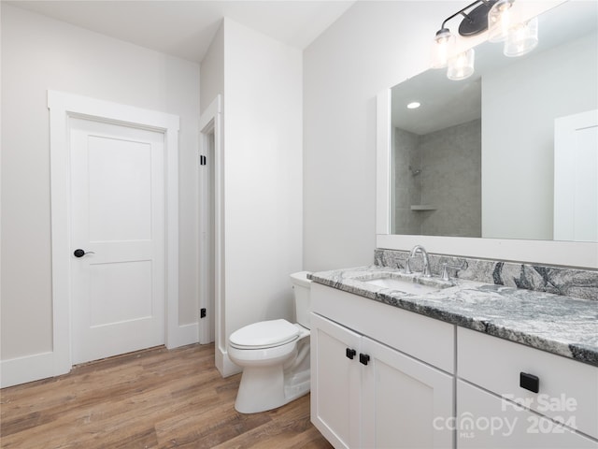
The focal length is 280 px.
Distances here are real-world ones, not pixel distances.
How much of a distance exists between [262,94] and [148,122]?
1033mm

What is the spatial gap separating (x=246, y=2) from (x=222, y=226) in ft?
5.15

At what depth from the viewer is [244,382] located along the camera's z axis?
1698 mm

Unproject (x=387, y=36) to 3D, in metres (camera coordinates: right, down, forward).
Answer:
(0.53, -1.12, 1.68)

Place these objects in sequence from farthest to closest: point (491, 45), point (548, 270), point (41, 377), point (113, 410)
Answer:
point (41, 377) → point (113, 410) → point (491, 45) → point (548, 270)

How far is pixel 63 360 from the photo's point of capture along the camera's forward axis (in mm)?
2105

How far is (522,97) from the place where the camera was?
1.14 meters

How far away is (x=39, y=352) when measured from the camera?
2.05m

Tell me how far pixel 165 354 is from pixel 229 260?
3.64 ft

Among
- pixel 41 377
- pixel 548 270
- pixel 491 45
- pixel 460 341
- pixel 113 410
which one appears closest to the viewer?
pixel 460 341

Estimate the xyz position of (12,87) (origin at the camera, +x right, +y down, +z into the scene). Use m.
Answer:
(-1.99, -0.95, 1.96)

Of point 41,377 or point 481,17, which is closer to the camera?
point 481,17

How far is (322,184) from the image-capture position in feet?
7.30

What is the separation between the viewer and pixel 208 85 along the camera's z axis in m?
2.43

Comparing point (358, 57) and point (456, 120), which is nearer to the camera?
point (456, 120)

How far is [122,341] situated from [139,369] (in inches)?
15.9

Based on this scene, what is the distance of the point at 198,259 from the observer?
267cm

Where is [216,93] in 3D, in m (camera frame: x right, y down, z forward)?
(-0.66, -1.05, 2.25)

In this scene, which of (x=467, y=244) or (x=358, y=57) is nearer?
(x=467, y=244)

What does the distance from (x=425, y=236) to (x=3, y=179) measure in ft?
9.06

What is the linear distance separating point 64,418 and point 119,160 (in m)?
1.85

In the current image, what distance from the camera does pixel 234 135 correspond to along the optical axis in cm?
212

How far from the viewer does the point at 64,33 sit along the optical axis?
83.7 inches
